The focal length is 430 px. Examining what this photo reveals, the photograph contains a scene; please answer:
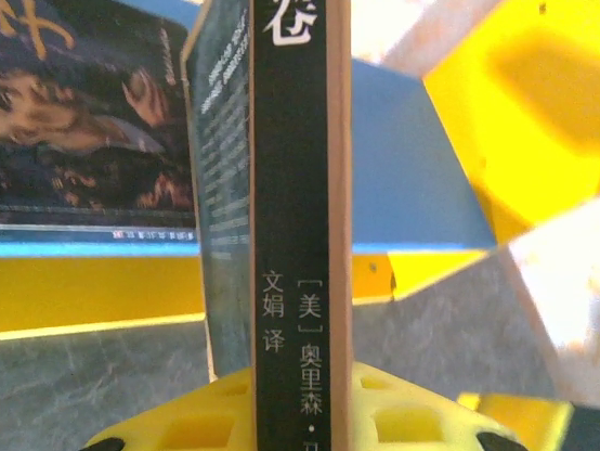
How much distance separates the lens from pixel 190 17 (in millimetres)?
305

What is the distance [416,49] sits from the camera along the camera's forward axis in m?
0.694

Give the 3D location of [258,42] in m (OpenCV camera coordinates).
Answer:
(-0.006, -0.025, 0.059)

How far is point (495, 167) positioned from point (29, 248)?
0.371 meters

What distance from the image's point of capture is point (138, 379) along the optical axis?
309 millimetres

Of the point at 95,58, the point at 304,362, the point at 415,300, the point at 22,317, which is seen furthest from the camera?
the point at 415,300

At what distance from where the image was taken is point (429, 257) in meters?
0.448

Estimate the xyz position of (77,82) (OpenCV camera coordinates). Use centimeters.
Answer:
(-11.0, -7.0, 21.1)

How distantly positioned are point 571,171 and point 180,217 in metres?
0.310

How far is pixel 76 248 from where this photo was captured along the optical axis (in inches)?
7.60

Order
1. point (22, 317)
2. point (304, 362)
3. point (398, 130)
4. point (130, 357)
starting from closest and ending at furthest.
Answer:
point (304, 362), point (22, 317), point (130, 357), point (398, 130)

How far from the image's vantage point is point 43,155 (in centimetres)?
18.7

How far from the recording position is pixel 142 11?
0.256m

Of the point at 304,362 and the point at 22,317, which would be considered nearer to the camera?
the point at 304,362

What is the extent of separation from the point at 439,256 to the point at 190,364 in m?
0.265

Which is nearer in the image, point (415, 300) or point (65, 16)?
point (65, 16)

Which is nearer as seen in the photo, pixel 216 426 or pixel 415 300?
pixel 216 426

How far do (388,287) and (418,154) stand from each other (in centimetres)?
16.2

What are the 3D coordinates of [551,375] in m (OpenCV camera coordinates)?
(0.352, 0.210, 0.583)

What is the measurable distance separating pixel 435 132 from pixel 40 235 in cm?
35.9

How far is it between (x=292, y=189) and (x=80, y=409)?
296 mm

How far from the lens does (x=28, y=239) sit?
6.99 inches

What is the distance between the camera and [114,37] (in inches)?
9.29
